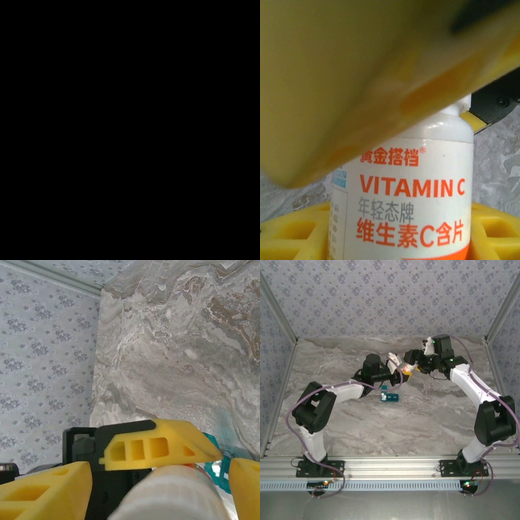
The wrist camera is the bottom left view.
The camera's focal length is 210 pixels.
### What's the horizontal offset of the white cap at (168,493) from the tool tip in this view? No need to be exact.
right by 2 millimeters

